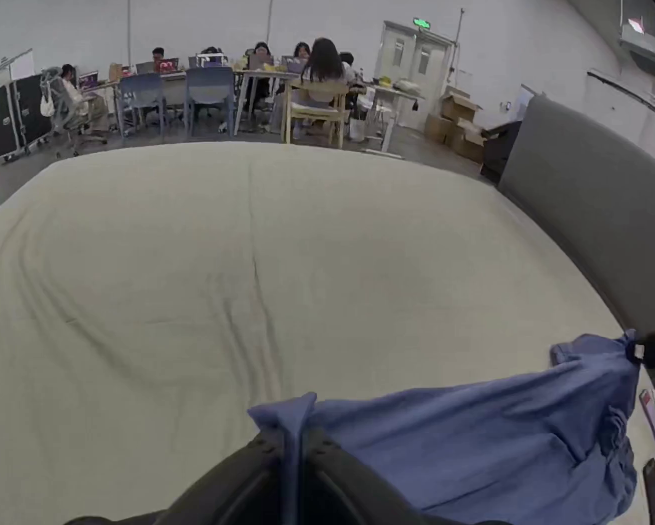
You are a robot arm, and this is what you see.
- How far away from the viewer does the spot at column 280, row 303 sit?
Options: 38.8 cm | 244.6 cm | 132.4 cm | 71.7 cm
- 38.8 cm
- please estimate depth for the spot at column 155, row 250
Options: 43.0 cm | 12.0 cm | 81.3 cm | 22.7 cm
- 43.0 cm
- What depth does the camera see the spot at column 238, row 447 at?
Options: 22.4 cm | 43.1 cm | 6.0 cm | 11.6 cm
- 22.4 cm
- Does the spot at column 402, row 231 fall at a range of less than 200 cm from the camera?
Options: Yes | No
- Yes
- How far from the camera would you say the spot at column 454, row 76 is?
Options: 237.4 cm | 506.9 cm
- 506.9 cm
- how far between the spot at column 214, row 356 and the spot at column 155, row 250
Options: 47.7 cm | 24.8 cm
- 24.8 cm
